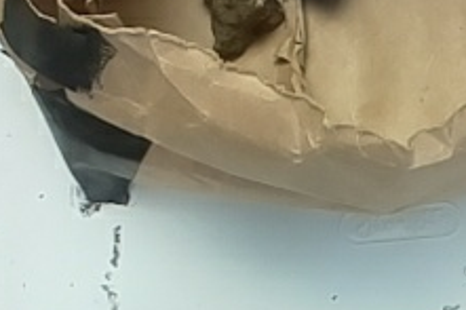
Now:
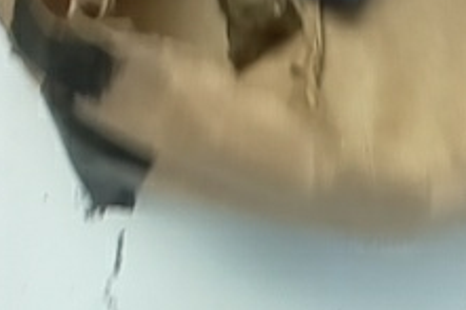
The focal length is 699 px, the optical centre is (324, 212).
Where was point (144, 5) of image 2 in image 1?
[129, 3]
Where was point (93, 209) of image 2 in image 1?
[89, 206]
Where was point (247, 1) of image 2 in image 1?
out of view
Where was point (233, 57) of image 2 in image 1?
[218, 51]
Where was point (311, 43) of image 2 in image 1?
[293, 33]
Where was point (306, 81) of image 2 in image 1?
[291, 69]
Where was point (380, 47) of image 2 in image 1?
[362, 34]
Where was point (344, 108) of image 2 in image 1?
[330, 95]
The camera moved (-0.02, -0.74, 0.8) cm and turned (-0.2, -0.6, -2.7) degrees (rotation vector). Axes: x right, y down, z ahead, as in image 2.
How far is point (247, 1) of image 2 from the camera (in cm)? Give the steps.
Match in image 1: out of view, so can't triangulate
Estimated depth ~ 26.3 cm
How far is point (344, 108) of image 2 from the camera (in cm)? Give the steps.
Match in image 1: (330, 95)
Lens distortion: small
With the camera's turn undone = (330, 95) rotated by (0.2, 0.6, 2.7) degrees = (343, 93)
Shift in y = 93 - 108 = -15 px
Pixels from centre = 93 - 212 = -119 px
Depth = (focal length * move down - pixels from centre * move ahead) / shift = (699 * (-0.74) - (-119) * 0.8) / (-15) = (-517.26 - (-95.2)) / (-15) = -422.06 / (-15) = 28.1 cm
